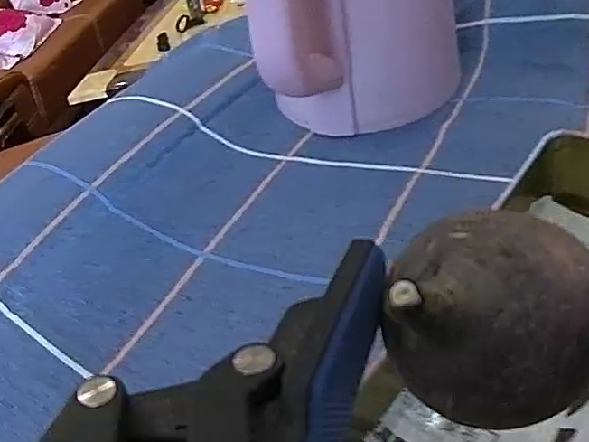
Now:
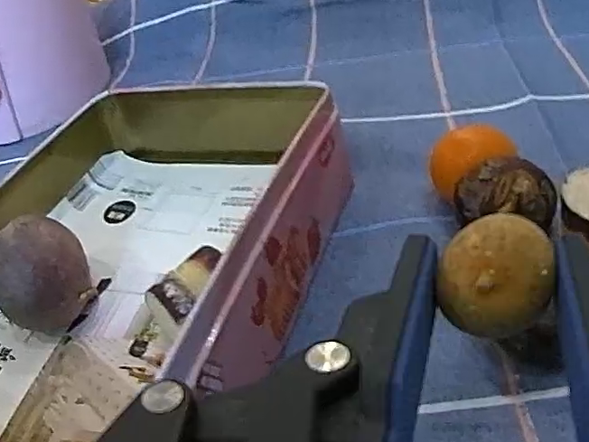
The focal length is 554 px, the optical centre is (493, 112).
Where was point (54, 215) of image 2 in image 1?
hidden
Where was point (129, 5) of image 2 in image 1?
out of view
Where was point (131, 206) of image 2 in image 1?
hidden
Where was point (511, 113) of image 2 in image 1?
out of view
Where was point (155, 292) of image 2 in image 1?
out of view
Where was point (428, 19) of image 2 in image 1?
out of view
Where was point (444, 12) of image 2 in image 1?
out of view
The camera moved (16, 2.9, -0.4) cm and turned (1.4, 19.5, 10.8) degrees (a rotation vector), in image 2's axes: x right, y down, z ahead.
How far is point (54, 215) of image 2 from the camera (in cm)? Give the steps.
Same point in image 1: hidden, so can't triangulate
Depth: about 21.1 cm
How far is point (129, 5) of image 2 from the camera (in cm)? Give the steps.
Same point in image 1: out of view, so can't triangulate
Depth: about 42.2 cm
